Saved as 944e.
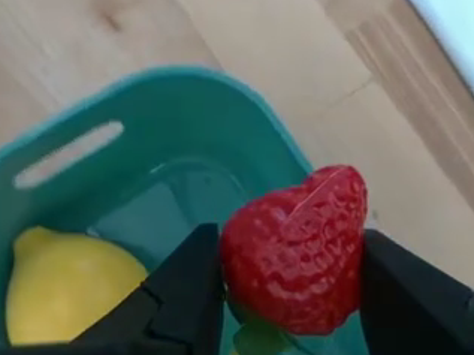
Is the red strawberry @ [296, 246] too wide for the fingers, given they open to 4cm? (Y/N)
N
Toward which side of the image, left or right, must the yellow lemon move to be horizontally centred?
right
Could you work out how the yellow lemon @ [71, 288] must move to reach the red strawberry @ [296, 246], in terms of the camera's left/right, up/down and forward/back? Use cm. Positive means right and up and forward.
[+5.9, +1.8, -4.1]
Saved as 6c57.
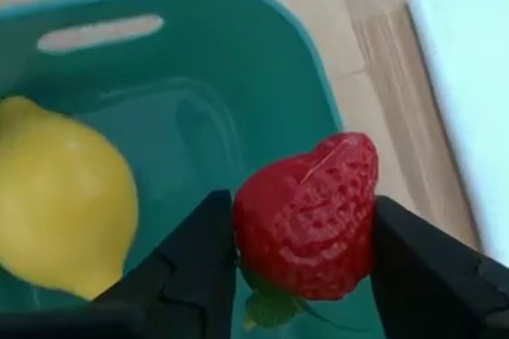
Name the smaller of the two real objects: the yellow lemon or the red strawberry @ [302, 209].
red strawberry
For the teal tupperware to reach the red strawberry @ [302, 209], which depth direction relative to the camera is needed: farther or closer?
closer
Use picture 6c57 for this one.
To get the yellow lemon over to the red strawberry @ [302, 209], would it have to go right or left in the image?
right
